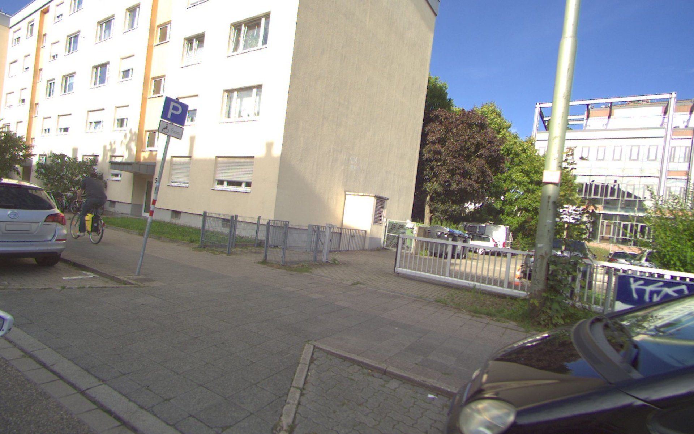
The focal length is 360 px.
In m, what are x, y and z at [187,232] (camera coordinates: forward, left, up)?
(13.26, 5.99, -0.21)

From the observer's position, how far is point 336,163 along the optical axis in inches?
631

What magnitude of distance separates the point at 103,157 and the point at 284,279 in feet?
64.6

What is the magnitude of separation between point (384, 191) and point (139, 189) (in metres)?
13.4

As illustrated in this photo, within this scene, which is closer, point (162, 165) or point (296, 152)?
point (296, 152)

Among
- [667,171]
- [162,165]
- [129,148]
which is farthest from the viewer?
[667,171]

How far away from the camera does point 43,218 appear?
583cm

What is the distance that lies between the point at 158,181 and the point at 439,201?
698 inches

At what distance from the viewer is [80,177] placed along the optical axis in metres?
20.7

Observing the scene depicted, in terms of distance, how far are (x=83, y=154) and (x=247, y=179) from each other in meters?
15.7

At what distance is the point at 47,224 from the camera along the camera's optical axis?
5905 millimetres

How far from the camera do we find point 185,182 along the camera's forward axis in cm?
1674

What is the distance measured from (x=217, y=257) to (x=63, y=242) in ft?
12.4

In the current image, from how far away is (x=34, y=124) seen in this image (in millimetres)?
29180

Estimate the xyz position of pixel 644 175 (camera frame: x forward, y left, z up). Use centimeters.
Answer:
(3551, -2943, 487)

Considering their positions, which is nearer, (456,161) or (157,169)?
(157,169)

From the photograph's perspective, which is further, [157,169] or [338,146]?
[157,169]

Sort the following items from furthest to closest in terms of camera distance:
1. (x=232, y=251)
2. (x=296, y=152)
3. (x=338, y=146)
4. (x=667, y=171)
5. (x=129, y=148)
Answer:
(x=667, y=171) → (x=129, y=148) → (x=338, y=146) → (x=296, y=152) → (x=232, y=251)

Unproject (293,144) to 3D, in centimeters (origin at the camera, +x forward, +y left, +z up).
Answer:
(1365, 211, 305)

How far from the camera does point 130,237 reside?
1179 centimetres

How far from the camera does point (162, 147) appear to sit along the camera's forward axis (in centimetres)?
1774

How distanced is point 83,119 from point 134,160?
7634 mm

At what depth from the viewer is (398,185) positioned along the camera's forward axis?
21350 millimetres
